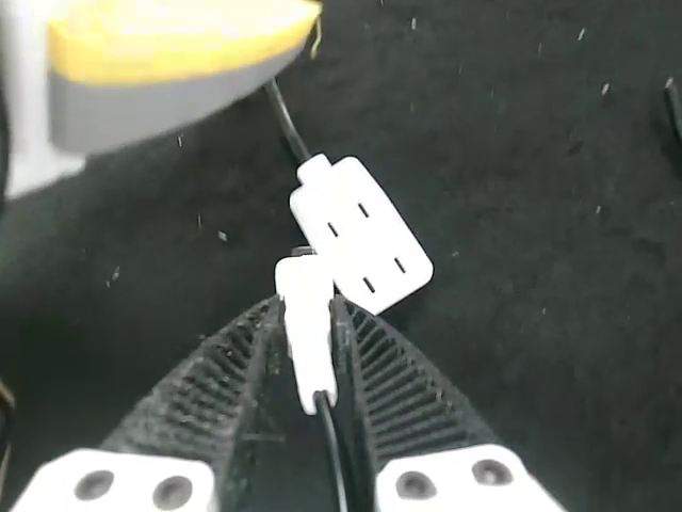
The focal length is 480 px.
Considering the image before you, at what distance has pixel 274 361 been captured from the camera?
4.50 inches

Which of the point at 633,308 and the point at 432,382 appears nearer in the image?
the point at 432,382

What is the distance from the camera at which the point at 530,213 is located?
174mm

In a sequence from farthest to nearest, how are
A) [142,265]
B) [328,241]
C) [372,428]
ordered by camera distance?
[142,265] → [328,241] → [372,428]

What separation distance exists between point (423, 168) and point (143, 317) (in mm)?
115

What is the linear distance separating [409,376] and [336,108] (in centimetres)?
11.2

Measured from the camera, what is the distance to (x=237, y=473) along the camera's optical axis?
0.083m

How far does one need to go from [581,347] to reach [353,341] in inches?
4.04

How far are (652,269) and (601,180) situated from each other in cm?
3.6

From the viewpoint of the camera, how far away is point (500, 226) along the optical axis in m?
0.174

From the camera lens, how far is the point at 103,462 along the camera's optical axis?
76 millimetres

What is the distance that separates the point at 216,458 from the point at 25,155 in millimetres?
57

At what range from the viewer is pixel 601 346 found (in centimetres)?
17.0

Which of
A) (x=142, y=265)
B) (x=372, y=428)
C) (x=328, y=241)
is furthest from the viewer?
(x=142, y=265)

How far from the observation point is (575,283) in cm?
17.2

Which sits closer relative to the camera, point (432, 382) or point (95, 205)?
point (432, 382)

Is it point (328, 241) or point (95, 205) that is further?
point (95, 205)

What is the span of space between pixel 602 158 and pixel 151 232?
0.165 meters

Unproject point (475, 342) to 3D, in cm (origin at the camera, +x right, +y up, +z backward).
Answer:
(5.0, -3.3, -17.1)

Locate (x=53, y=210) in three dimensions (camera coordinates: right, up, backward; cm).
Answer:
(-10.3, 1.4, -17.8)

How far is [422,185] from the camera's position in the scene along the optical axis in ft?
0.576

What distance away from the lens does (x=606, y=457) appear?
168 mm

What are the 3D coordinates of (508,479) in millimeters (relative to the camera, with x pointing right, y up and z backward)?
(27, -36, -75)
